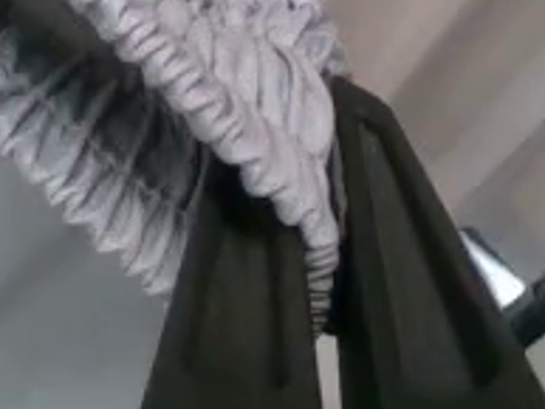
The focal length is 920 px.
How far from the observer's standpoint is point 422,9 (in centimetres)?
137.6

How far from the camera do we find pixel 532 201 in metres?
1.49

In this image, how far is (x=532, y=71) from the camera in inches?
51.64

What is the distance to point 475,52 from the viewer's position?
134.3 cm

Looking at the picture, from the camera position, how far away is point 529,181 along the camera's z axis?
147.0 cm
